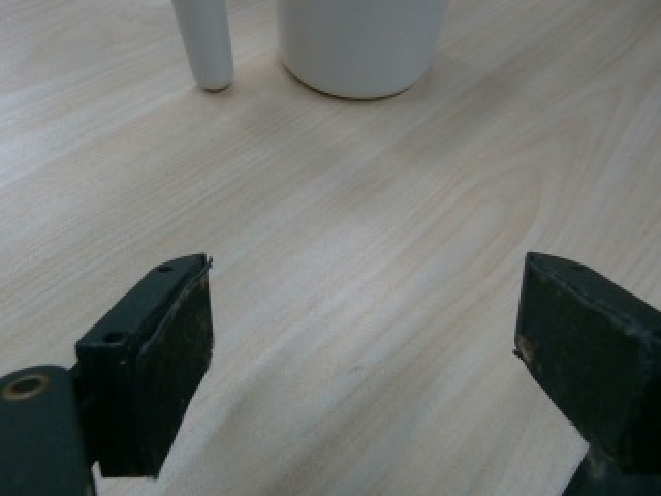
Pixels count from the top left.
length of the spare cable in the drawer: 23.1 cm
**In this picture, how far from the camera is the spot near column 205, row 40 (mm)? Leave out the unit.**
169

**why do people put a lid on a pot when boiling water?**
it keeps the heat in so the water boils faster.

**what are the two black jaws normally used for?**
they're used for gripping and holding things.

**The spot at column 60, row 356 vs the cup near column 362, row 48: is the first one nearer the camera?**
Yes.

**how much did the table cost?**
there's no way to tell the price of the table from this photo.

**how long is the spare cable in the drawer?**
the spare cable is 23.1 cm long.

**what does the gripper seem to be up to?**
maybe reaching toward the white objects

